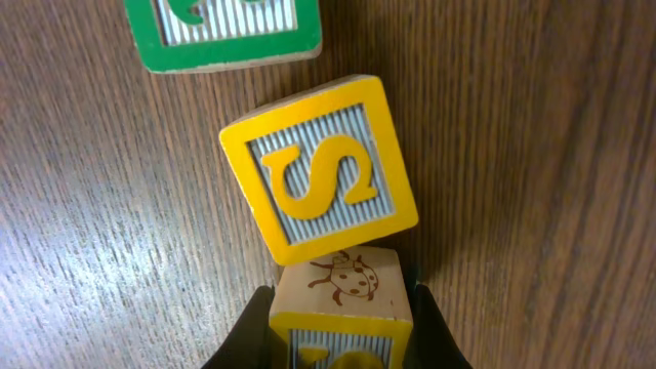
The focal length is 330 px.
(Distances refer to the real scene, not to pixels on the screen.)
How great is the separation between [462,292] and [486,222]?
2.6 centimetres

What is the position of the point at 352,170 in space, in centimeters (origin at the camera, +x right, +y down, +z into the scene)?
(0.5, -0.2, 6.5)

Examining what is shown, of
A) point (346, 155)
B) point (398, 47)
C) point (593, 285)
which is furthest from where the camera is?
point (593, 285)

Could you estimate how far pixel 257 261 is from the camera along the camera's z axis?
104 millimetres

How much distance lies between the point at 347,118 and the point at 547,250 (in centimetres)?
8.7

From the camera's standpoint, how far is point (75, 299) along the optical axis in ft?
0.352

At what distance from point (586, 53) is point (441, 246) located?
6.5 cm

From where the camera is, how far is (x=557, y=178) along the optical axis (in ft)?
0.321

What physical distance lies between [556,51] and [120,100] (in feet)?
0.379

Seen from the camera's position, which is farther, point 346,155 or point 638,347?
point 638,347

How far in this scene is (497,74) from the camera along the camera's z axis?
3.45 inches

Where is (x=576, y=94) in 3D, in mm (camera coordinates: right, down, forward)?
(69, -24, 90)

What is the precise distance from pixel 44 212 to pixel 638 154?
0.175m

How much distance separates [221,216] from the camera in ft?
0.325

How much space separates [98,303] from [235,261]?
49 millimetres

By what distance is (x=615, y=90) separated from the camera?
3.54 inches

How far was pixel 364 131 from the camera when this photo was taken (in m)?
0.062

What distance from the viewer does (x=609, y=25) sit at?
0.084m

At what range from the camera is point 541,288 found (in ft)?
0.362

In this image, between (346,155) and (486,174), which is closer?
(346,155)

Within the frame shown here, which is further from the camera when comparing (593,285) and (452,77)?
(593,285)

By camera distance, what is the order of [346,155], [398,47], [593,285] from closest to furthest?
[346,155]
[398,47]
[593,285]

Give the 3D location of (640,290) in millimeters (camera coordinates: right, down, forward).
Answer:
(107, 36, 112)
